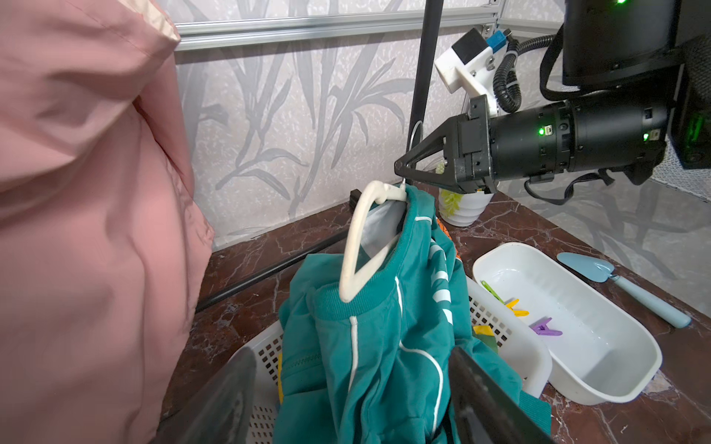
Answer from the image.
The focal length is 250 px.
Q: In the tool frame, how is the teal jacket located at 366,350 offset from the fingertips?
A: 1.0 cm right, 8.6 cm down, 7.0 cm forward
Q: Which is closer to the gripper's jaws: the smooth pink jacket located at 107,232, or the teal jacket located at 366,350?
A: teal jacket
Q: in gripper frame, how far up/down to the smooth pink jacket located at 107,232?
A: 4.3 cm down
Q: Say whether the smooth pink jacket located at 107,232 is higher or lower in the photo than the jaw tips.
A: higher
